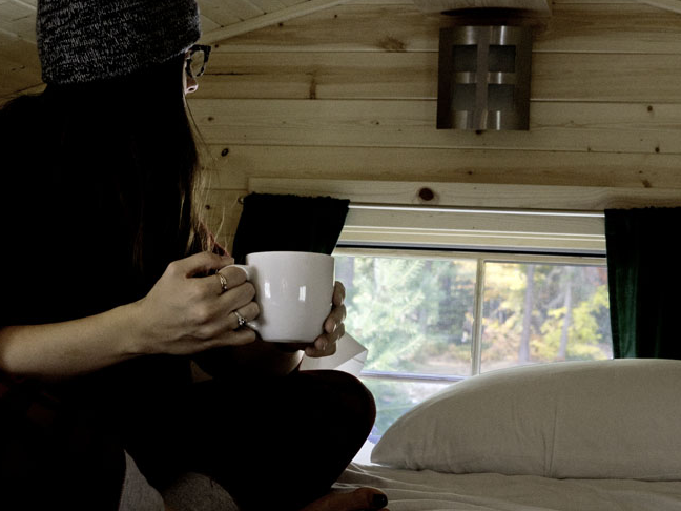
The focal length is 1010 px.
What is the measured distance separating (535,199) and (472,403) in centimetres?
100

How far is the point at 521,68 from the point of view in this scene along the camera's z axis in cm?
279

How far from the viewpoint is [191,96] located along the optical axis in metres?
3.13

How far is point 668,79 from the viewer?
2.86 metres

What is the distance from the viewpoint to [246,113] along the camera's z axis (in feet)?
10.1

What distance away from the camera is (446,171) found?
2.96m

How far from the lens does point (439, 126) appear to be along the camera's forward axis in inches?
112

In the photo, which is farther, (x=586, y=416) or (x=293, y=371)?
(x=586, y=416)

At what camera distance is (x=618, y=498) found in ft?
5.65

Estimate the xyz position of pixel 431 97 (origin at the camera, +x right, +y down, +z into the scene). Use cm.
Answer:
(27, -47, 298)

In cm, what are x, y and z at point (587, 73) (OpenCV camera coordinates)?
(70, -52, 290)

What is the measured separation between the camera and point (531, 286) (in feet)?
9.98

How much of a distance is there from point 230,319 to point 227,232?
195cm

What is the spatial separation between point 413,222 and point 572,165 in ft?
1.56

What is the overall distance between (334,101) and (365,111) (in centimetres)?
10

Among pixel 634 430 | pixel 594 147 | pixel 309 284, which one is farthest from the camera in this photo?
pixel 594 147

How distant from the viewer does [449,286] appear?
3.09 metres

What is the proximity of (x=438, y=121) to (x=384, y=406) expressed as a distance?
0.89 metres

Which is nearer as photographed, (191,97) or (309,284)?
(309,284)

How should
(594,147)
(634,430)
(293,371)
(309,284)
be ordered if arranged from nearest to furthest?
(309,284)
(293,371)
(634,430)
(594,147)

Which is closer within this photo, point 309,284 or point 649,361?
point 309,284

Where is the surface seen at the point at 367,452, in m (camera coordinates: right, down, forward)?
(0.07, 0.52, 2.67)

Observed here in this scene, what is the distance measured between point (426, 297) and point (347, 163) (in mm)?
474
